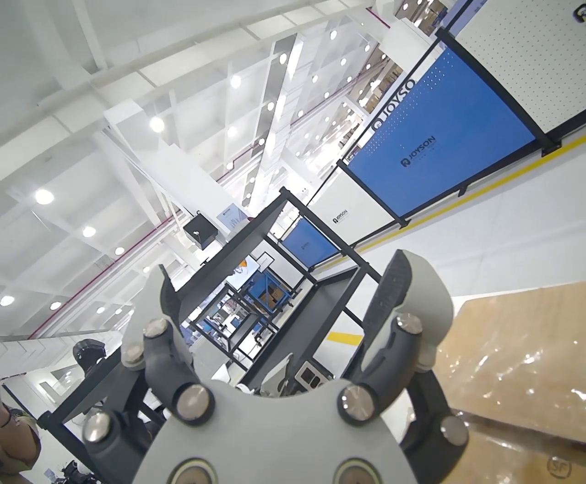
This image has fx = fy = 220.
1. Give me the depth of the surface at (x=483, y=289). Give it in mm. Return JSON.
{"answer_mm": 1138}
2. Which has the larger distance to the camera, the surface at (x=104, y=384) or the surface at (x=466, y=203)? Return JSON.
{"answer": "surface at (x=466, y=203)"}
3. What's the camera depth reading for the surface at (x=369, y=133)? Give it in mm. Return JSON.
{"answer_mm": 2118}
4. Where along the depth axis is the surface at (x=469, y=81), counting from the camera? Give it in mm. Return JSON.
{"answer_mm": 1419}
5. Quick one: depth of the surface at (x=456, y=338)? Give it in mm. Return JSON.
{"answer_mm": 381}
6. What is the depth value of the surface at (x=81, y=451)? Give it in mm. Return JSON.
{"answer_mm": 434}
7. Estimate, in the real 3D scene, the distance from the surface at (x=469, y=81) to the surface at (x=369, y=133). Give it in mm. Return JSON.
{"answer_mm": 852}
